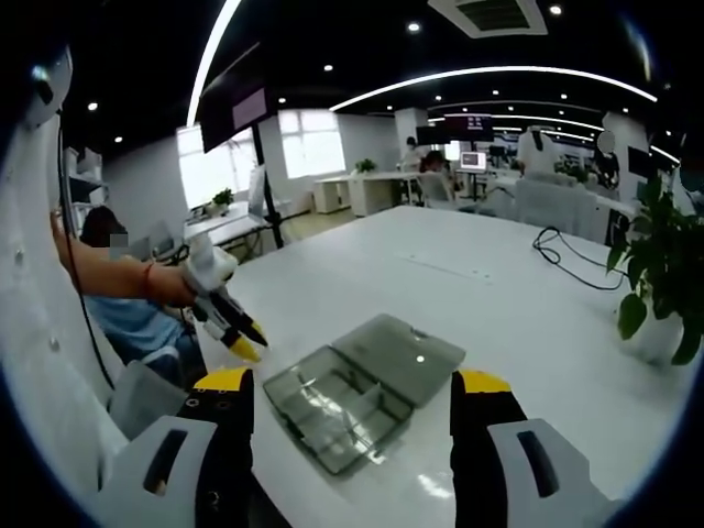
In this photo, of the surface at column 333, row 213 and the surface at column 384, row 186, the one closer to the camera is the surface at column 384, row 186.
Measured from the camera, the farther of the surface at column 301, row 384 and the surface at column 278, row 410 is the surface at column 301, row 384.
The surface at column 392, row 149 lies at roughly 6.32 m from the camera.
